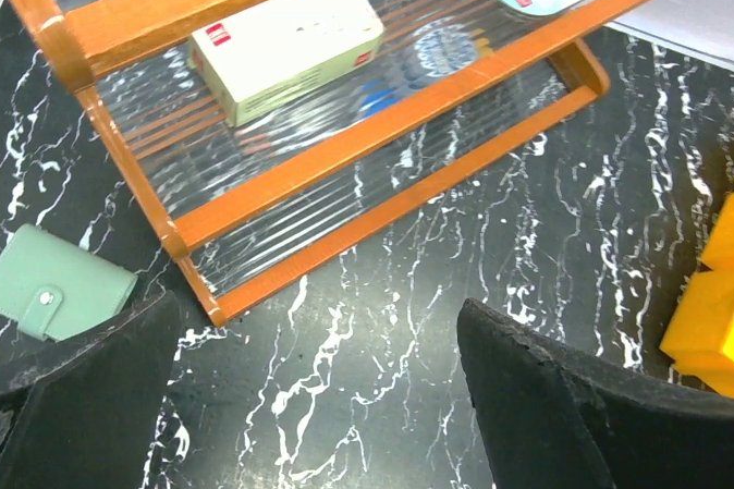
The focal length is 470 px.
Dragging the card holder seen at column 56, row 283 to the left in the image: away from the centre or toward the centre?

Away from the centre

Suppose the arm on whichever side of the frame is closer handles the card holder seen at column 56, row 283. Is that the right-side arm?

No

